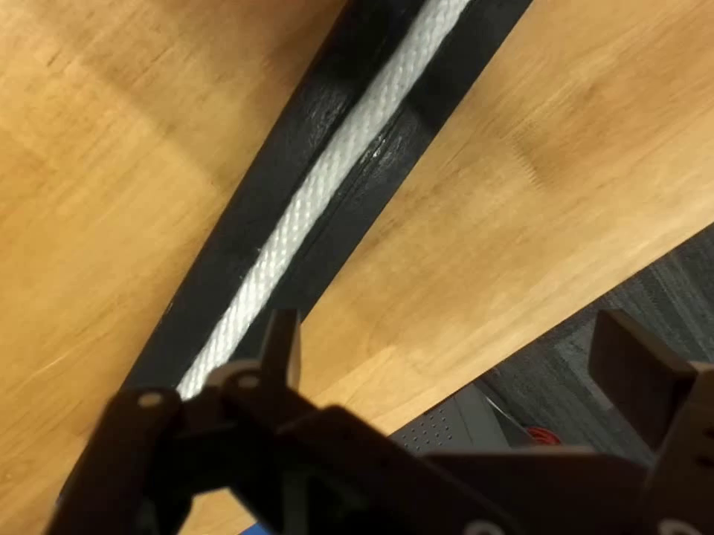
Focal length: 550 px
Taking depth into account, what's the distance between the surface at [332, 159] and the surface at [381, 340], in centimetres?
16.6 cm

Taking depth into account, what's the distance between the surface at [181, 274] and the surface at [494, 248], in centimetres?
20.5 cm

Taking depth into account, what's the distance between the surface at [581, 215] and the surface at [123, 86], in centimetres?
28.6 cm

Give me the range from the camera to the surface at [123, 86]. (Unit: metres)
0.292 m

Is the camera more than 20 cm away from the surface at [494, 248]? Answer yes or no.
yes

